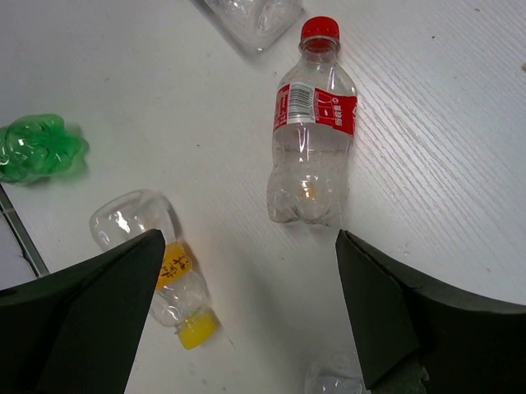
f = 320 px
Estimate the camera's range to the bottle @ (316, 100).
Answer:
Looking through the camera, the bottle @ (316, 100) is about 226mm away.
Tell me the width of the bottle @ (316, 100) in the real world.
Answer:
The bottle @ (316, 100) has a width of 58mm.
